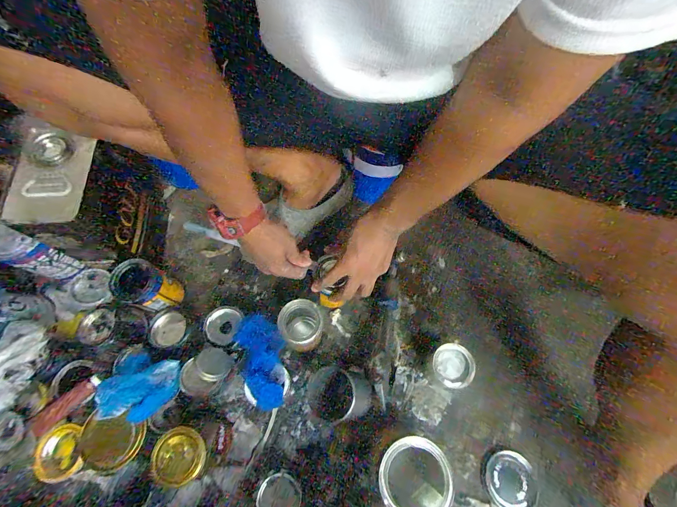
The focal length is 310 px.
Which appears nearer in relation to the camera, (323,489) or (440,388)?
(323,489)

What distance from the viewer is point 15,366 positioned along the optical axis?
45.9cm

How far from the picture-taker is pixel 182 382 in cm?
51.7

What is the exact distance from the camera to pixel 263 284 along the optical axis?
1.950ft

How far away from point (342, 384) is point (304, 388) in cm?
7.3

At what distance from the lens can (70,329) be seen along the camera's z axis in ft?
1.712

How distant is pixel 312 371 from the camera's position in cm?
60.0

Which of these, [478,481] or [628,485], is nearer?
[628,485]

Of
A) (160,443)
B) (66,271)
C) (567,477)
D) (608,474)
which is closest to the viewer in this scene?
(160,443)

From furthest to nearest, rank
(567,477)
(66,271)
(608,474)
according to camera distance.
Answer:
(66,271)
(567,477)
(608,474)

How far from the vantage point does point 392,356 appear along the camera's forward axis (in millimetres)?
604

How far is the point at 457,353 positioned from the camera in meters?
0.557

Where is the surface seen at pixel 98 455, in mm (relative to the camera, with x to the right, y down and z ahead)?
(-352, 297, 458)

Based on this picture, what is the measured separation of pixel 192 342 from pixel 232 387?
107mm

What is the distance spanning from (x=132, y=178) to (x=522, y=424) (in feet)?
2.720

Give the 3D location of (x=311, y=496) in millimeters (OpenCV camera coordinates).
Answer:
(-45, 404, 518)

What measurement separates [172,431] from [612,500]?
2.208 ft

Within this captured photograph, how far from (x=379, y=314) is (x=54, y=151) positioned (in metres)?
0.599

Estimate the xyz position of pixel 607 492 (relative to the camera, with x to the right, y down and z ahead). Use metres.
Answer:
(0.419, 0.372, 0.484)

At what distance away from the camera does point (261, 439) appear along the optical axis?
0.547m

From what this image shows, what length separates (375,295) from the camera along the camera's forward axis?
2.058ft

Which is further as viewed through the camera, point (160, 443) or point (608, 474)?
point (608, 474)

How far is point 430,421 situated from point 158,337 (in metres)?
0.514
